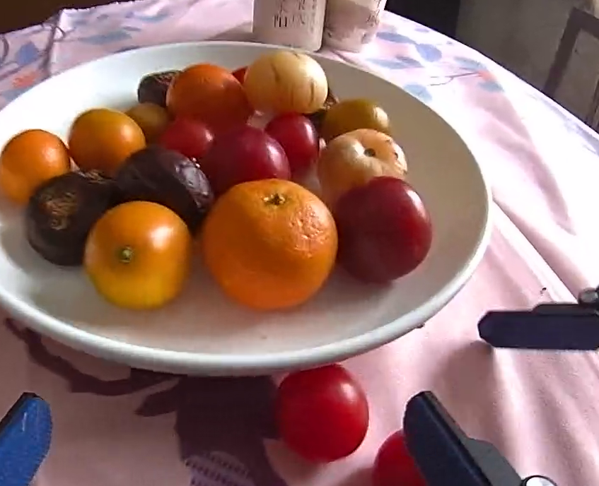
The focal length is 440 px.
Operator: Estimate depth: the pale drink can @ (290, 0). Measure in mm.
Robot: 330
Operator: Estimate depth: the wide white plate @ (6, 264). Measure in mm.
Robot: 133
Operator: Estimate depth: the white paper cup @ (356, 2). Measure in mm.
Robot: 353
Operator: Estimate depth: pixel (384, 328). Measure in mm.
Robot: 121
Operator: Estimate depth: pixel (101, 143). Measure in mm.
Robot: 176
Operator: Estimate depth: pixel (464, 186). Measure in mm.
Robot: 197
